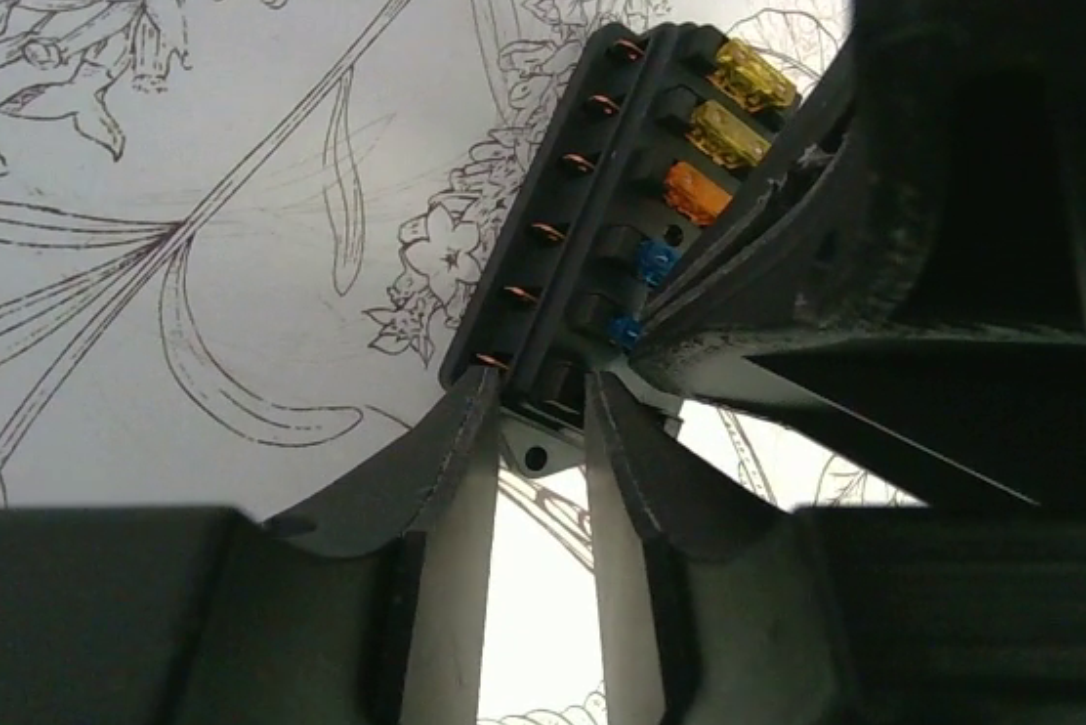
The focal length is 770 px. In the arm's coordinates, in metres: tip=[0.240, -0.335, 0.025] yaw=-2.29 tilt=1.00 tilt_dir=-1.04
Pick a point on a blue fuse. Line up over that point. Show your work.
Blue fuse: at (620, 339)
Going straight down, the gripper lands at: (514, 384)
Error right in the image: about 0.019 m
Error up in the image: about 0.009 m
Image right, in the arm's axes = (cos(yaw), sin(yaw)) = (cos(-2.29), sin(-2.29)) = (-0.659, -0.752)
Image up, in the arm's axes = (-sin(yaw), cos(yaw)) = (0.752, -0.659)
Move = error right * image right + error up * image up = 0.019 * (-0.659, -0.752) + 0.009 * (0.752, -0.659) = (-0.006, -0.020) m
Goal = tip + move = (0.240, -0.335) + (-0.006, -0.020) = (0.234, -0.355) m
Distance to move = sqrt((-0.006)^2 + (-0.020)^2) = 0.021 m
Already lined up (within 0.02 m)? 0.021 >= 0.02, so no
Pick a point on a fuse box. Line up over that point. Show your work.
Fuse box: at (668, 112)
Going straight down, the gripper lands at: (514, 384)
Error right in the image: about 0.033 m
Error up in the image: about 0.055 m
Image right, in the arm's axes = (cos(yaw), sin(yaw)) = (cos(-2.29), sin(-2.29)) = (-0.659, -0.752)
Image up, in the arm's axes = (-sin(yaw), cos(yaw)) = (0.752, -0.659)
Move = error right * image right + error up * image up = 0.033 * (-0.659, -0.752) + 0.055 * (0.752, -0.659) = (0.020, -0.061) m
Goal = tip + move = (0.240, -0.335) + (0.020, -0.061) = (0.260, -0.396) m
Distance to move = sqrt(0.020^2 + (-0.061)^2) = 0.064 m
Already lined up (within 0.02 m)? 0.064 >= 0.02, so no
